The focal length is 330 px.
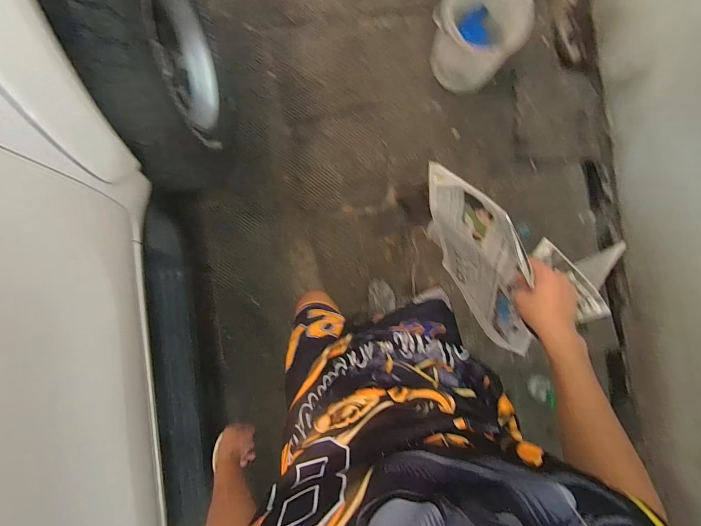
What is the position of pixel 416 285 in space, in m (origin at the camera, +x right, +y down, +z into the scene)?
(0.279, 0.097, 1.401)

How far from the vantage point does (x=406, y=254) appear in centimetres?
142.0

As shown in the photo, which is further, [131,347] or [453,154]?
[453,154]

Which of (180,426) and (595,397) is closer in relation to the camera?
(595,397)

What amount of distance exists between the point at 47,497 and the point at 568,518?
82.6cm

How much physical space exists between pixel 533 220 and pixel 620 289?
0.43m

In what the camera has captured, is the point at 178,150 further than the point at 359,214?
No

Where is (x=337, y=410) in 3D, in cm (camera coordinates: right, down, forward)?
(-1.7, 18.5, 41.6)

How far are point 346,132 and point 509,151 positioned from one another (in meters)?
0.73

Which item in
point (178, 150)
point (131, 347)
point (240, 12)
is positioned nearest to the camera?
point (131, 347)

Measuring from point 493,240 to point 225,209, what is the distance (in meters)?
1.17

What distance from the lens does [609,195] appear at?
1.37 metres

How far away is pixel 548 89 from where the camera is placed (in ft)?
4.45

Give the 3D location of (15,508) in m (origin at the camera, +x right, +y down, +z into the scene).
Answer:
(-0.562, 0.412, 0.555)

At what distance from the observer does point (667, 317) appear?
114.3cm

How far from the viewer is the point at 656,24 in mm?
1082

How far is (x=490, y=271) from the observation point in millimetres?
604

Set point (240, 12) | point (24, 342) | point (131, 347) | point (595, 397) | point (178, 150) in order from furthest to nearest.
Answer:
point (240, 12) → point (178, 150) → point (131, 347) → point (24, 342) → point (595, 397)

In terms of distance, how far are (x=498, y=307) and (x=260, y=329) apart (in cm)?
109.2

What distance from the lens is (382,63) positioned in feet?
4.74

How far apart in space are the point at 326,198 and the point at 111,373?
3.269 ft

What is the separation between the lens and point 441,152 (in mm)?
1406

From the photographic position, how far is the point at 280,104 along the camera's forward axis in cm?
143.7
